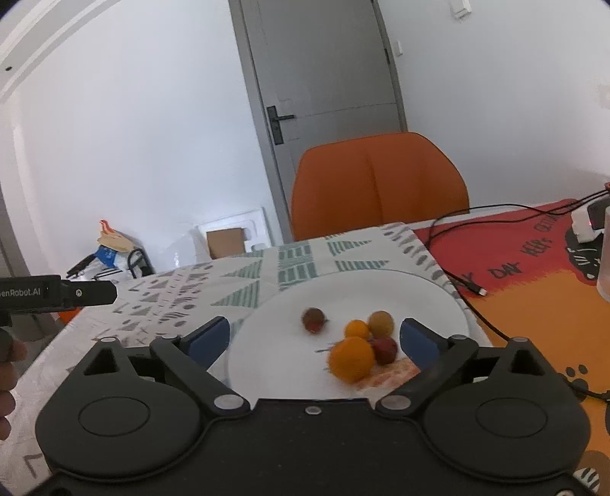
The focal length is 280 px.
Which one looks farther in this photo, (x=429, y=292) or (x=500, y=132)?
(x=500, y=132)

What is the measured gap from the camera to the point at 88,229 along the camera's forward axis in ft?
5.59

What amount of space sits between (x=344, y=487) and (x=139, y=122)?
2.03 m

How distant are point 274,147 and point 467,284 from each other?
4.951ft

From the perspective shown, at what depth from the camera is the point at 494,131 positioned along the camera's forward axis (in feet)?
2.56

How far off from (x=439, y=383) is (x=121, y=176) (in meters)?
2.12

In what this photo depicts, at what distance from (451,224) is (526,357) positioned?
46.4cm

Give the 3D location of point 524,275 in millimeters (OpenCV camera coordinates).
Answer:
(276, 30, 296)

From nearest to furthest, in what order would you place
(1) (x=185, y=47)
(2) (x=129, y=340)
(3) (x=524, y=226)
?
(2) (x=129, y=340) < (3) (x=524, y=226) < (1) (x=185, y=47)

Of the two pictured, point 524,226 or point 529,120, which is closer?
point 524,226

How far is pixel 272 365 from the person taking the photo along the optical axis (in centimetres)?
24.5

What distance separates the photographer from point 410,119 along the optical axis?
4.874 feet

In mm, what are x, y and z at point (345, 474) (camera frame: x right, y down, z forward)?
(5, 37, 37)

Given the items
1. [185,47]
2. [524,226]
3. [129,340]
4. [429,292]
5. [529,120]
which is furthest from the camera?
[185,47]

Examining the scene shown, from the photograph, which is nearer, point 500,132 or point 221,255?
point 500,132

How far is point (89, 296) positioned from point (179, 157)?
169.0cm

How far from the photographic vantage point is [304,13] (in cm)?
126.7

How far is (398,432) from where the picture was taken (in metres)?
0.05

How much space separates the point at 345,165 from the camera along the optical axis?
2.470 feet

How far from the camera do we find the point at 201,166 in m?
1.62

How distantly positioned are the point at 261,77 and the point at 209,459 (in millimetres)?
1770

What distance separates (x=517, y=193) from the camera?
29.69 inches

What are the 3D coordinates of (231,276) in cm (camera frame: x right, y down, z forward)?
(-13.7, 4.0, 46.3)
